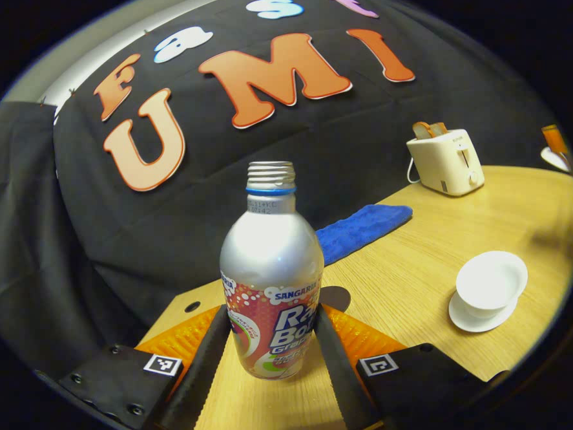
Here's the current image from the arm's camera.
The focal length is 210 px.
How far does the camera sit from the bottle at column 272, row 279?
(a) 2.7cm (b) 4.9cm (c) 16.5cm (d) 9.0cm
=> d
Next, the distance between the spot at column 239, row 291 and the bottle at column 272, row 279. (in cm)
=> 2.2cm
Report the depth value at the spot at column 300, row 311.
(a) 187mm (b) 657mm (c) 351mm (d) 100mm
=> d
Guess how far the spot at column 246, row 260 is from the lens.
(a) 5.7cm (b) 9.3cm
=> b
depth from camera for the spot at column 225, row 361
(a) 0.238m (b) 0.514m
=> a
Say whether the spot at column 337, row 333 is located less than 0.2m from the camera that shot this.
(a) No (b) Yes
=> b
